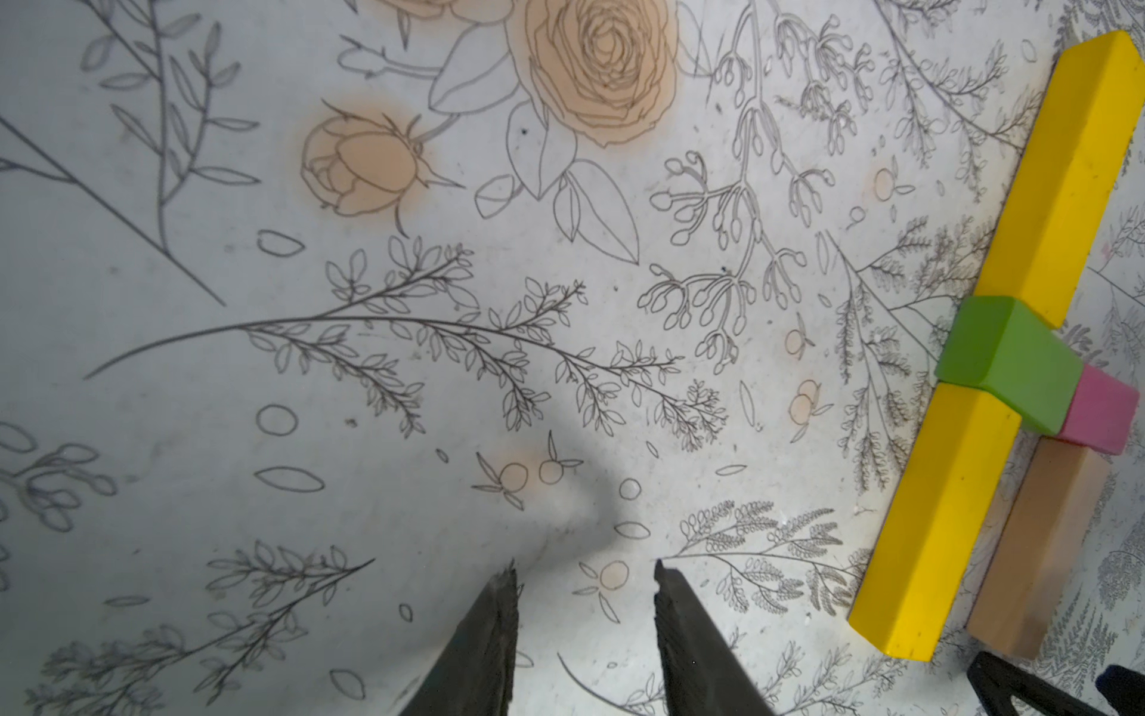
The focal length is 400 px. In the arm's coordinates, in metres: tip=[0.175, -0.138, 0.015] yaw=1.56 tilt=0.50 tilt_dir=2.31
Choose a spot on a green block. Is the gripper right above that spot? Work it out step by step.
Green block: at (1009, 363)
Spot straight below the gripper: (566, 568)
Gap right in the image ≈ 0.155 m
Gap up in the image ≈ 0.042 m
Image right, in the arm's axes = (cos(yaw), sin(yaw)) = (cos(1.56), sin(1.56)) = (0.011, 1.000)
Image up, in the arm's axes = (-sin(yaw), cos(yaw)) = (-1.000, 0.011)
Move = gap right × image right + gap up × image up = 0.155 × (0.011, 1.000) + 0.042 × (-1.000, 0.011) = (-0.040, 0.155) m
Goal = tip + move = (0.175, -0.138) + (-0.040, 0.155) = (0.135, 0.017) m
Distance to move = √((-0.040)² + 0.155²) = 0.160 m
Lined up (within 0.02 m)? 0.160 ≥ 0.02, so no
